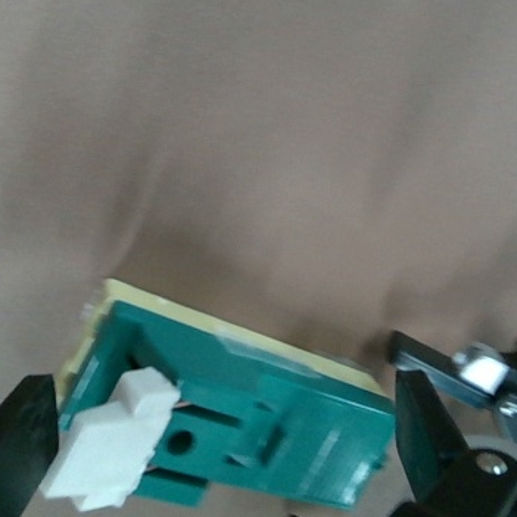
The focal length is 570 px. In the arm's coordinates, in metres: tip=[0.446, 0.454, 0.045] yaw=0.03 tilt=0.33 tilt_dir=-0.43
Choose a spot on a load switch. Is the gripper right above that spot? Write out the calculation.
Load switch: pixel (262, 408)
Where the gripper would land: (219, 362)
Offset right in the image ≈ 0.014 m
Offset up in the image ≈ -0.022 m
Image right, in the arm's axes = (cos(yaw), sin(yaw)) = (cos(0.03), sin(0.03)) = (1.000, 0.030)
Image up, in the arm's axes = (-sin(yaw), cos(yaw)) = (-0.030, 1.000)
Move = offset right · image right + offset up · image up = 0.014 · (1.000, 0.030) + (-0.022) · (-0.030, 1.000) = (0.015, -0.022) m
New position = tip + move = (0.446, 0.454) + (0.015, -0.022) = (0.461, 0.432) m
Length of the move = √(0.015² + (-0.022)²) = 0.027 m
Lined up (within 0.02 m)? 0.027 ≥ 0.02, so no
